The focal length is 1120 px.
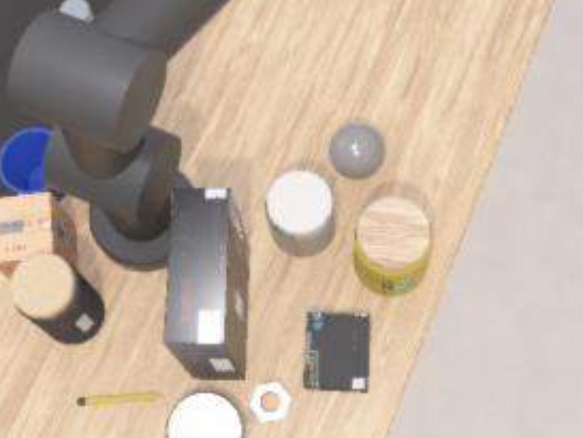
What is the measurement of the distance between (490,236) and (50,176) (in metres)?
1.16

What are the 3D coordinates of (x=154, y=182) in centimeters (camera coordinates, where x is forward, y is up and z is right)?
(109.5, 3.6, -13.4)

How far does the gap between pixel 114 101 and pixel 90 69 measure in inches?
1.36

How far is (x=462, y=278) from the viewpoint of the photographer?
81.02 inches

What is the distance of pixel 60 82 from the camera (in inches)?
36.70

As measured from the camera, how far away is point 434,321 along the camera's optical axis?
6.685 feet

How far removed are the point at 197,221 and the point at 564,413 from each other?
1113mm

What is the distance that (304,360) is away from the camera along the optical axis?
4.015 feet

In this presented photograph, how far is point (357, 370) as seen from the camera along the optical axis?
3.991ft

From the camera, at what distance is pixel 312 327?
1233 millimetres

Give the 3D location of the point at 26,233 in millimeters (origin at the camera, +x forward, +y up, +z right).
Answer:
(1183, -16, -281)

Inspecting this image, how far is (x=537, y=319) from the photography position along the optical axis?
2029mm

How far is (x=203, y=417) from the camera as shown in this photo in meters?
1.20
